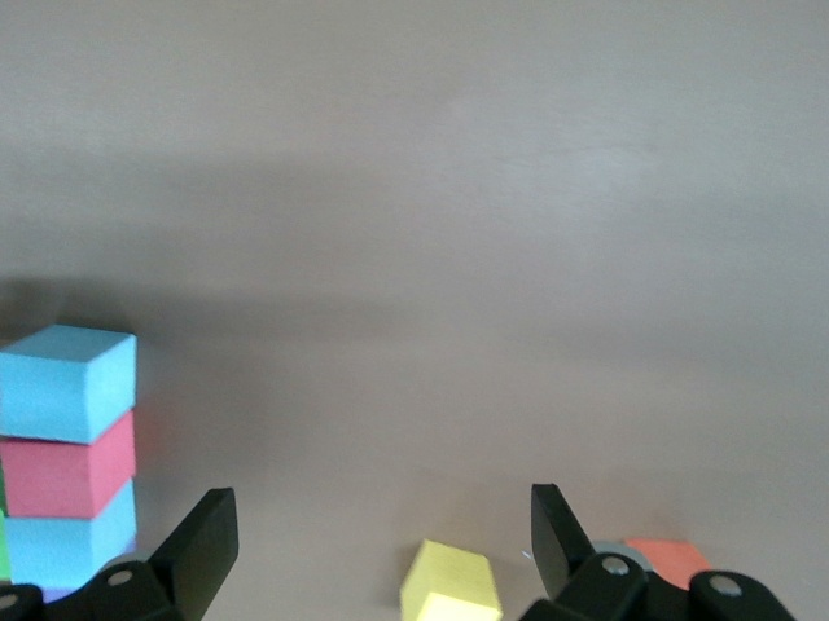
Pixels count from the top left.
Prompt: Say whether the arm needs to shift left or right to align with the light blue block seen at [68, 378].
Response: left

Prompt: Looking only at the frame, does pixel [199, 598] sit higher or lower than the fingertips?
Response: lower

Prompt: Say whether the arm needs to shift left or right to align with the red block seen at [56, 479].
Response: left

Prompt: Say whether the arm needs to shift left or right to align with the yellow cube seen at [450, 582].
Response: right

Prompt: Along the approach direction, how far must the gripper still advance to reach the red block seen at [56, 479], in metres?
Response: about 0.178m

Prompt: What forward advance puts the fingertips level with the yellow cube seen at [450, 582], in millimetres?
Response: about 221mm

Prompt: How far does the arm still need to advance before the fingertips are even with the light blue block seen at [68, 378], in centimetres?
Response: about 16.6cm

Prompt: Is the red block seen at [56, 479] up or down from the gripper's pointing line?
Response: down

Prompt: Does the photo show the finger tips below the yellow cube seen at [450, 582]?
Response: no

